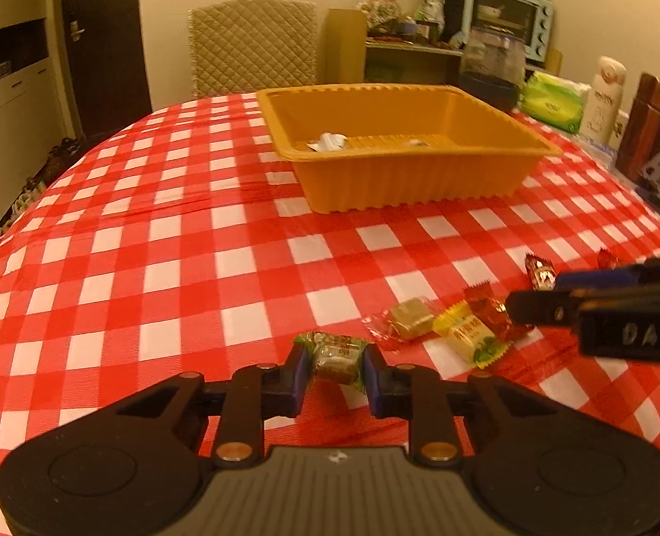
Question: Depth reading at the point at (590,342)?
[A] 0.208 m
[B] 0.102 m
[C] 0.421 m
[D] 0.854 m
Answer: B

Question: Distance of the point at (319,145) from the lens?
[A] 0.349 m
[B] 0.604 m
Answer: A

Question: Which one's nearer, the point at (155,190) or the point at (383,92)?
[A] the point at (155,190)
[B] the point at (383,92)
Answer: A

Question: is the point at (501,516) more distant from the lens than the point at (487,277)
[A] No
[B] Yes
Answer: A

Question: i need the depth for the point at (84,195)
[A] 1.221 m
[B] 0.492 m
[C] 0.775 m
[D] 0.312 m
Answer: D

